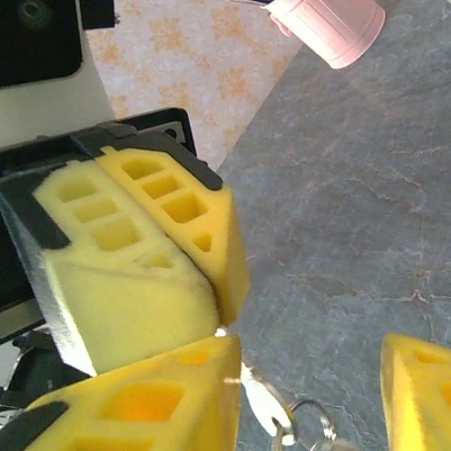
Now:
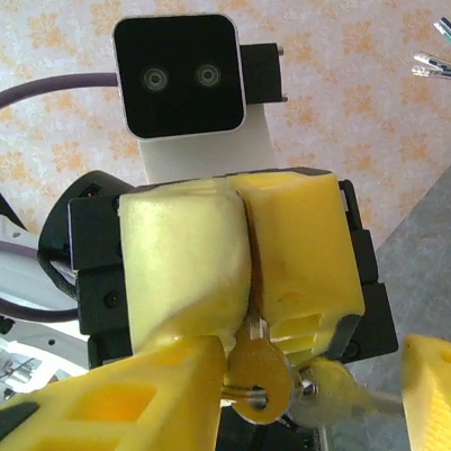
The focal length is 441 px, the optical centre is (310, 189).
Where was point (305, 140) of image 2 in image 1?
[112, 80]
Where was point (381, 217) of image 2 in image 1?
[207, 157]
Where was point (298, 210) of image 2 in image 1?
moved
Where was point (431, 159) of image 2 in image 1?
[250, 94]
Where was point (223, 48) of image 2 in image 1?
moved
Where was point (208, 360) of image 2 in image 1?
on the gripper
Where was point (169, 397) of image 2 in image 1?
on the gripper
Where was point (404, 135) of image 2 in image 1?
[220, 71]
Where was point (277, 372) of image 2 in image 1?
moved
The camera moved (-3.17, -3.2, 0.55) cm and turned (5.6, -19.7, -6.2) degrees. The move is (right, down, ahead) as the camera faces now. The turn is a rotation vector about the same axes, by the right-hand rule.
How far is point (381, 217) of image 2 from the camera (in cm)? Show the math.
Match in image 1: (207, 157)
Lens distortion: small
Corrected for the turn = (207, 157) rotated by (-5.6, 19.7, 6.2) degrees = (362, 198)
Parallax in x = 362 - 381 = -19 px
Pixels from centre = 362 - 310 = 52 px
Depth = (focal length · move right - pixels from centre · move ahead) / parallax = (441 · (-3.17) - 52 · 0.55) / (-19) = (-1397.97 - 28.6) / (-19) = -1426.57 / (-19) = 75.1 cm
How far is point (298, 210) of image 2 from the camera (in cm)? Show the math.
Match in image 1: it moved, so can't triangulate
Depth ≈ 8.4 cm
